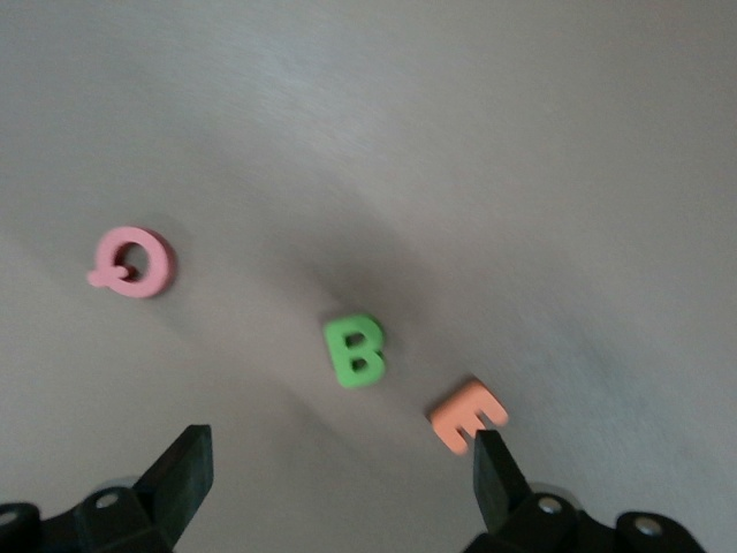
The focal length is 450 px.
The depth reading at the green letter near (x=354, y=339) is 20.5 cm.
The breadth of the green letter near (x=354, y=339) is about 2.4 cm.
